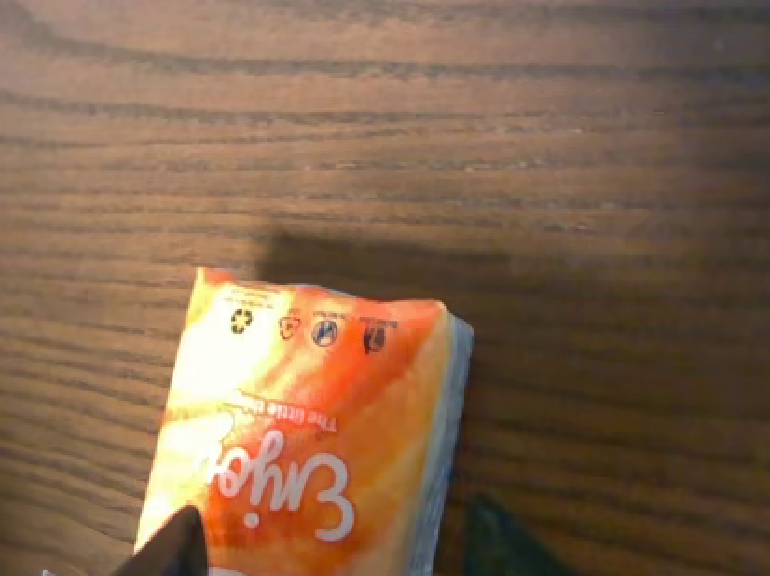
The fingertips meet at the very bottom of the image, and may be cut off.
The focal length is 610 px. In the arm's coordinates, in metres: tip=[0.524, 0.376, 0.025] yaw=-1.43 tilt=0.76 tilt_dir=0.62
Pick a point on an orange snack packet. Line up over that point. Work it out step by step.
Orange snack packet: pixel (316, 403)
Going straight down, the gripper lands at: (319, 554)
Offset right in the picture ≈ 0.000 m
Offset up in the picture ≈ 0.023 m
Picture right, in the arm's axes = (cos(yaw), sin(yaw)) = (cos(-1.43), sin(-1.43)) = (0.140, -0.990)
Picture up, in the arm's axes = (-sin(yaw), cos(yaw)) = (0.990, 0.140)
Move = offset right · picture right + offset up · picture up = 0.000 · (0.140, -0.990) + 0.023 · (0.990, 0.140) = (0.023, 0.003) m
Target = tip + move = (0.524, 0.376) + (0.023, 0.003) = (0.547, 0.379) m
Distance to move = √(0.023² + 0.003²) = 0.023 m
Lined up before the move (within 0.02 m)? 0.023 ≥ 0.02, so no
